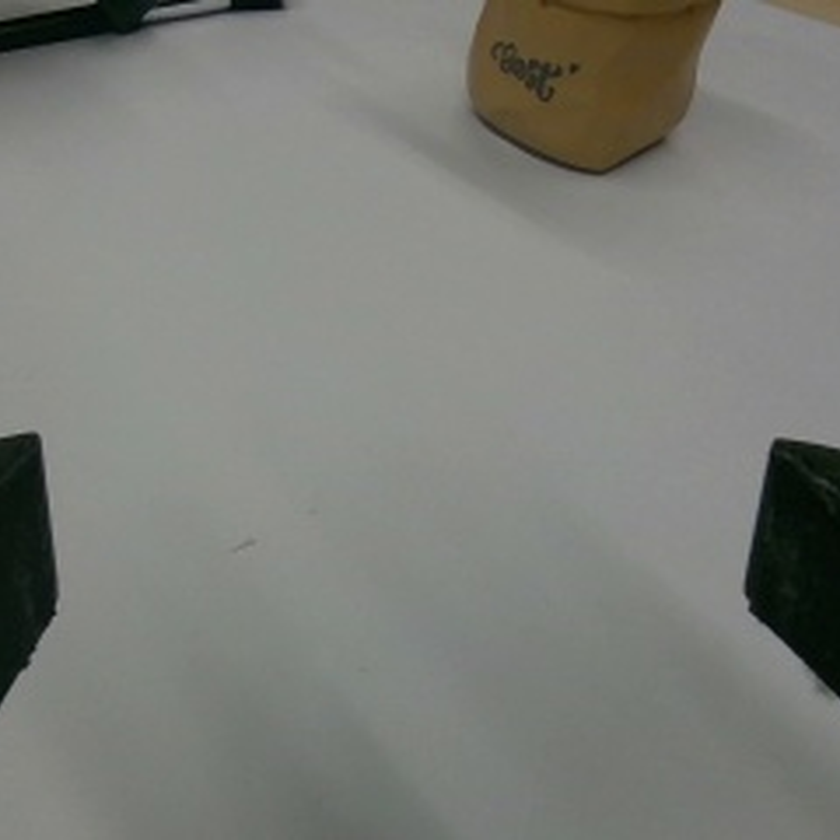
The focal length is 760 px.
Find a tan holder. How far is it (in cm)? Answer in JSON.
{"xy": [596, 82], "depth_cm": 25.5}
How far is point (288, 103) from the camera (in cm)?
32.2
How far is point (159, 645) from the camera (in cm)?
16.6
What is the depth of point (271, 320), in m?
0.23
